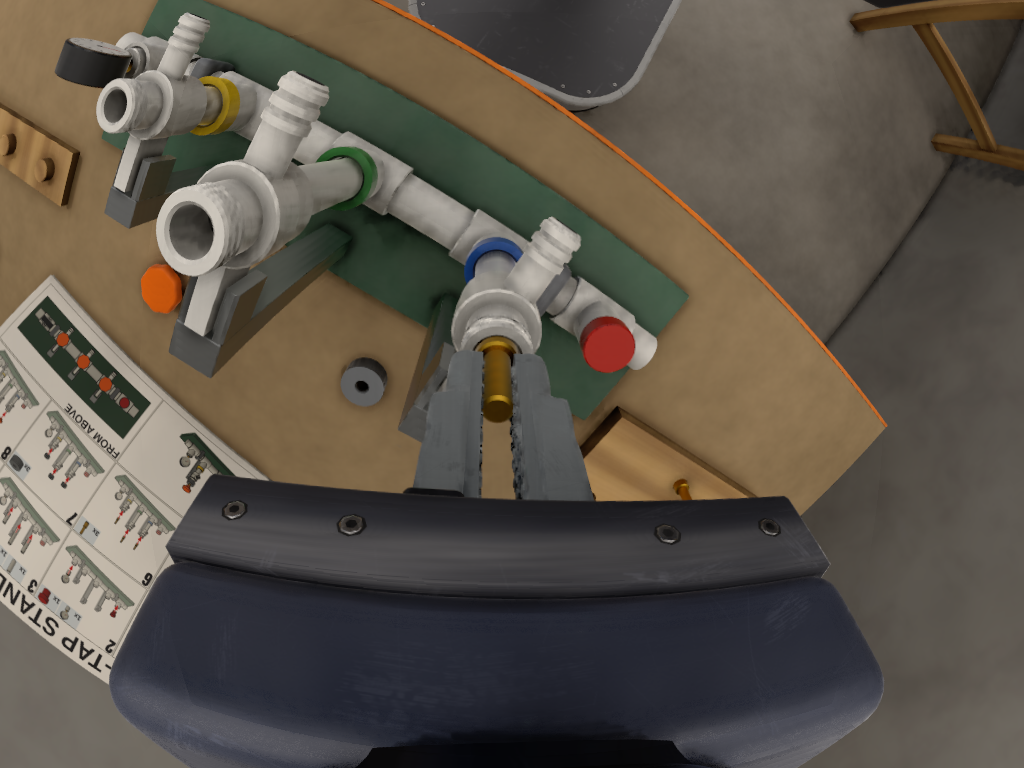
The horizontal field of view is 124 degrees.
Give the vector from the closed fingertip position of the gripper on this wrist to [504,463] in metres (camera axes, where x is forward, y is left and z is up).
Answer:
(0.316, 0.002, -0.084)

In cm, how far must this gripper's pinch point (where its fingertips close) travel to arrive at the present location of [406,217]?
19.2

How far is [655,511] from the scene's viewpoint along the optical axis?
0.252 ft

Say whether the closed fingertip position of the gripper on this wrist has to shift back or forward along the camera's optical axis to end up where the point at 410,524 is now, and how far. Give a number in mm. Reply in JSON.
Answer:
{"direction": "back", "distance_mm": 94}

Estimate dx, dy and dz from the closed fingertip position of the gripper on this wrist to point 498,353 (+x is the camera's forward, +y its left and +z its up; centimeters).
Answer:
(0.2, -0.1, 0.8)

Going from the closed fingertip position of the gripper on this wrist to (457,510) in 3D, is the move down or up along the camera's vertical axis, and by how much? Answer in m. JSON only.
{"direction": "down", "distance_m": 0.022}

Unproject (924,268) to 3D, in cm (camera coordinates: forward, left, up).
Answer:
(103.5, -126.7, 35.5)

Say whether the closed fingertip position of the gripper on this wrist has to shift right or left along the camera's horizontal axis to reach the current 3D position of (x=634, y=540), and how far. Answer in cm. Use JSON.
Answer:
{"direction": "right", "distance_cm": 2.5}

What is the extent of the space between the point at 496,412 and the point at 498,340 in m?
0.036

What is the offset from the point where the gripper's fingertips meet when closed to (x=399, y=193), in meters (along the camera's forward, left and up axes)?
(0.130, 0.070, 0.125)

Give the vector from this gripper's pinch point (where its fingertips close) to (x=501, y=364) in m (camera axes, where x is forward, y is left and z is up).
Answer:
(-0.005, -0.002, 0.004)

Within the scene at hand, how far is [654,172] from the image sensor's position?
1.073 meters

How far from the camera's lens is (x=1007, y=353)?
0.707 metres

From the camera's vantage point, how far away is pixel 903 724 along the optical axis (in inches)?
21.99

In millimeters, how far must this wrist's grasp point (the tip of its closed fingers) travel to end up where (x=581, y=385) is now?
264

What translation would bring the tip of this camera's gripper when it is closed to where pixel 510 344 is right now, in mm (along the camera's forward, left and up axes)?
(6, -5, 12)

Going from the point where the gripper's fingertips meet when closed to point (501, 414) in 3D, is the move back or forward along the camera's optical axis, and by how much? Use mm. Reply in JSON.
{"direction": "back", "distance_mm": 21}

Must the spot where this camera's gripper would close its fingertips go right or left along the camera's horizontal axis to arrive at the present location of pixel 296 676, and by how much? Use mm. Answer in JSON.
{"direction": "left", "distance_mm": 20}
